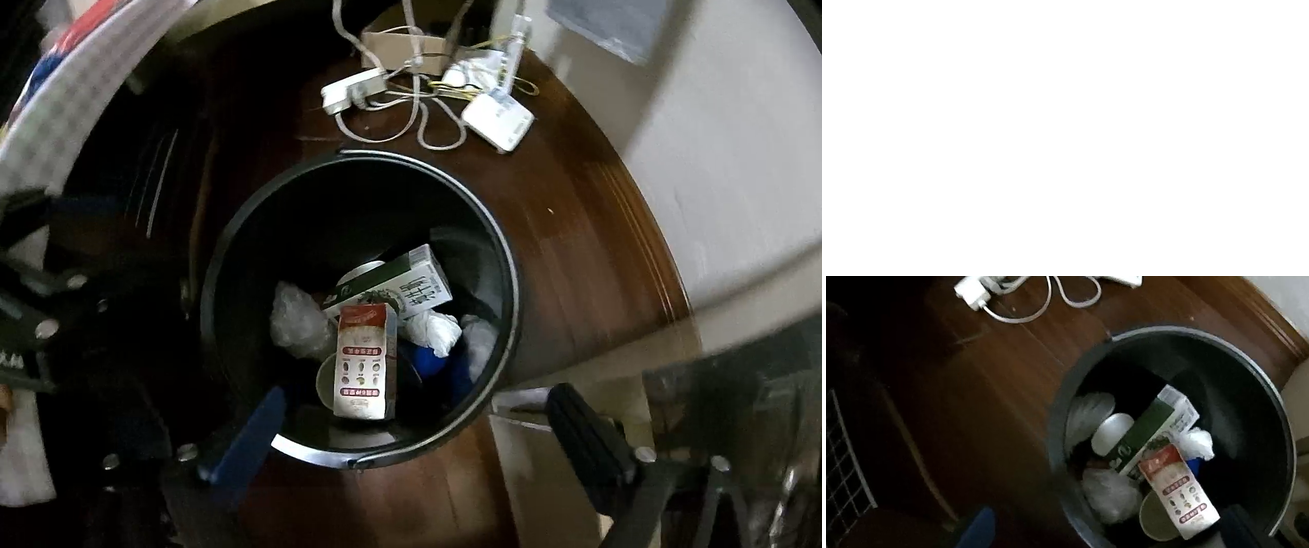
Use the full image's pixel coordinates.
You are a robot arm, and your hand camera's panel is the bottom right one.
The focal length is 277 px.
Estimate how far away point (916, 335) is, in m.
0.51
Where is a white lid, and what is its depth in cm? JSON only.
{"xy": [1113, 429], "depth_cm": 40.2}
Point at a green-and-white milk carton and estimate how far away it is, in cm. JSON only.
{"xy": [1153, 427], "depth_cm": 33.5}
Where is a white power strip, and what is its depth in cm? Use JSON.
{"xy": [980, 281], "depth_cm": 49.7}
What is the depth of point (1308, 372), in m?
0.44
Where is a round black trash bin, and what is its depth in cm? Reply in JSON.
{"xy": [1063, 481], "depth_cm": 21.4}
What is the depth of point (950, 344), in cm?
50.9
